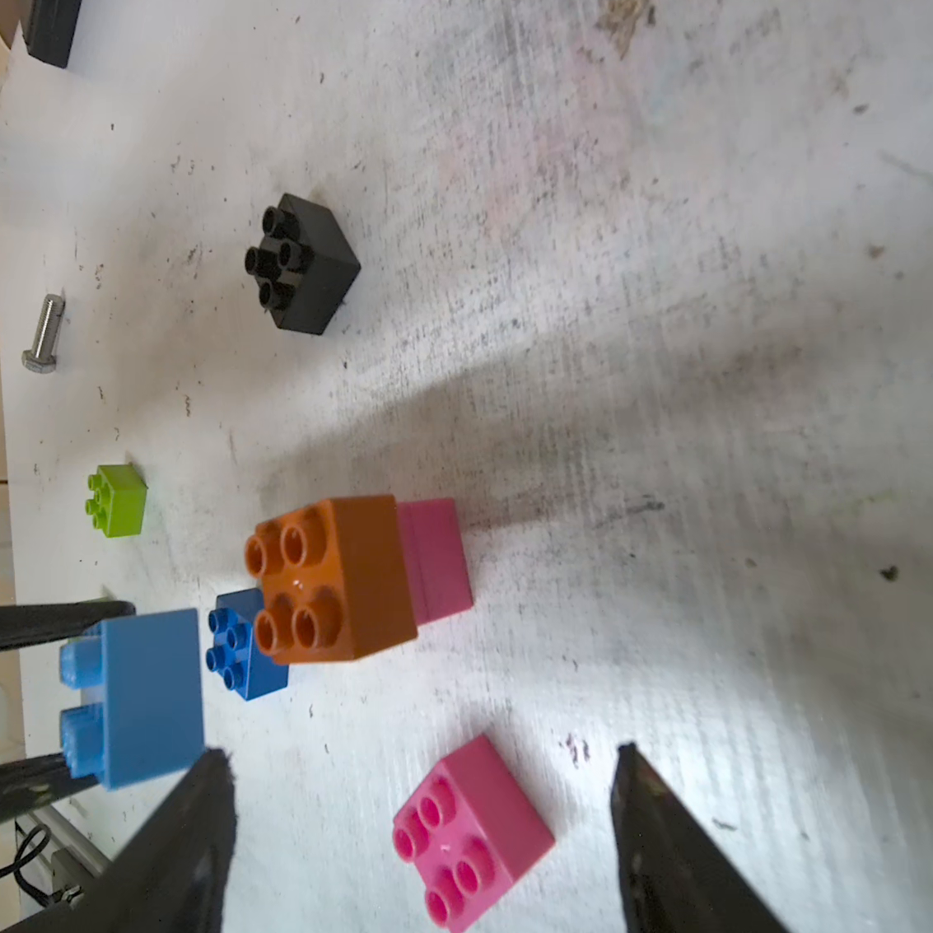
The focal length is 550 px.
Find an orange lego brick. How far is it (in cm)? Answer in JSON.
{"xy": [324, 557], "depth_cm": 11.8}
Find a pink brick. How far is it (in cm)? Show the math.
Pixel: (472, 835)
Edge pixels: (417, 869), (525, 797)
Size in pixels = √((525 − 417)² + (869 − 797)²) = 130 px
Actual size ≈ 3.6 cm
Distance = focal length × actual size / size in pixels = 550 × 3.6 / 130 = 15.2 cm
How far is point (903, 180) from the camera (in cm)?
9.6
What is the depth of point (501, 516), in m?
0.155
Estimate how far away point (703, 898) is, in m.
0.067
